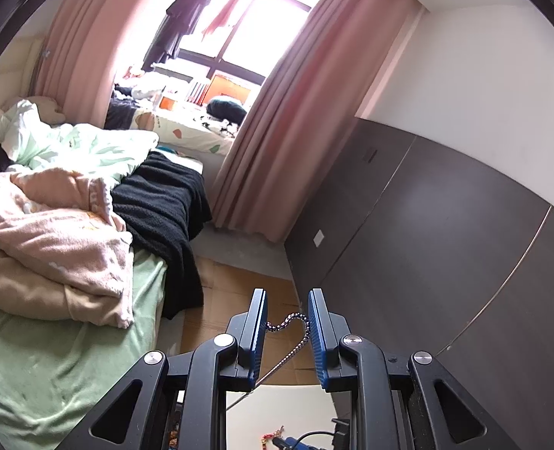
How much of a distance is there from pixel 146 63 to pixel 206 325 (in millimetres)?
1983

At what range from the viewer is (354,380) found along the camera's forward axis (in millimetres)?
63

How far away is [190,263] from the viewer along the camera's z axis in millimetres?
846

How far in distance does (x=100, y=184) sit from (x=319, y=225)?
50.27 inches

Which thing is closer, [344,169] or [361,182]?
[361,182]

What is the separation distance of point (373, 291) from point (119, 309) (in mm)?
929

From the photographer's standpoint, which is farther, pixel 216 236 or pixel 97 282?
pixel 216 236

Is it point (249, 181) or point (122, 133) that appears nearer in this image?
point (122, 133)

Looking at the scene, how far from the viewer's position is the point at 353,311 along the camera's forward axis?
985 mm

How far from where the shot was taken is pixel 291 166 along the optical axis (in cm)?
156.9

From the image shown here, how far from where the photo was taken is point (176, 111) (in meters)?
1.603

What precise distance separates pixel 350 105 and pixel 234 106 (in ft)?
2.691

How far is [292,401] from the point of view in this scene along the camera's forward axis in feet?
1.438

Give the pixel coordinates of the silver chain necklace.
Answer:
(289, 319)

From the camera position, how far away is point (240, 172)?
4.883ft

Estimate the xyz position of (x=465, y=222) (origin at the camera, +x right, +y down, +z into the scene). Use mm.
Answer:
(642, -17, 613)

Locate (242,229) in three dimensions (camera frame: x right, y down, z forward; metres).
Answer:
(-0.261, 0.037, 1.779)

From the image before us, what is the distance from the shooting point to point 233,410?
1.211ft
